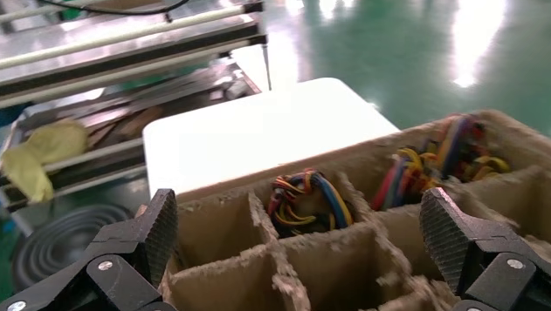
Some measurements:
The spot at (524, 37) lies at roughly 284.8 cm from the camera.
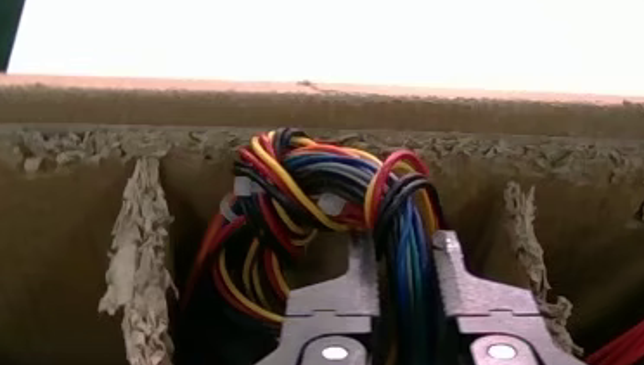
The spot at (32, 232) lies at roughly 20.9 cm from the camera.
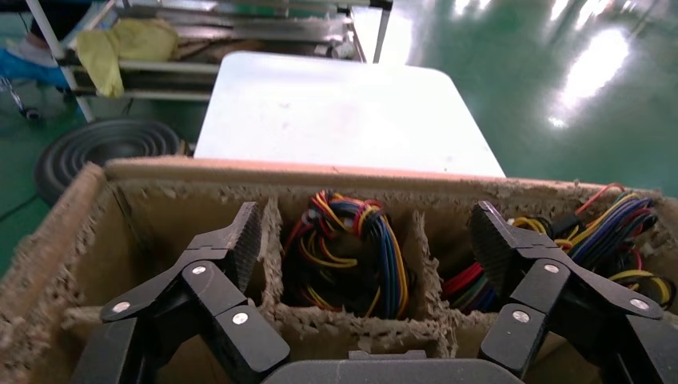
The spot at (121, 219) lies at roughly 21.4 cm from the camera.
